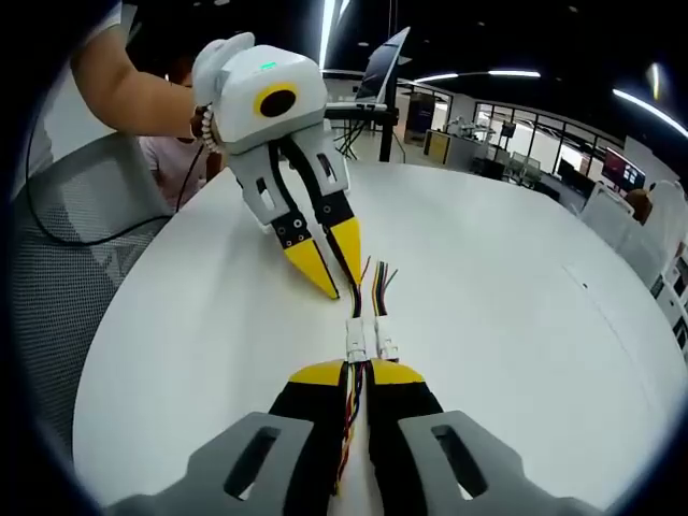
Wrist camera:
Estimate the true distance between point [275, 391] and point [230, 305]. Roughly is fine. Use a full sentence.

From point [275, 391] to point [230, 305] it is 8 cm.

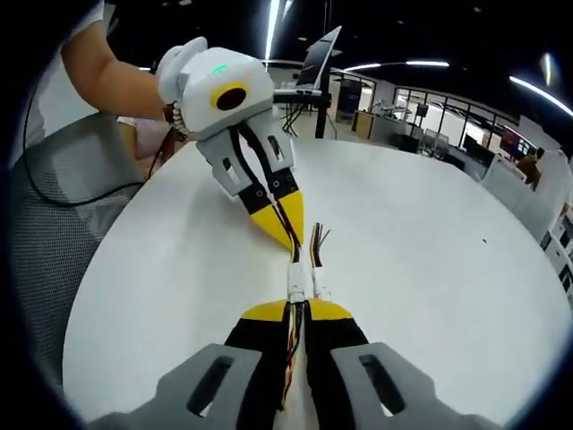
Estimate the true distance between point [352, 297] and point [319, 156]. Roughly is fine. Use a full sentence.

From point [352, 297] to point [319, 156] it is 34 cm.

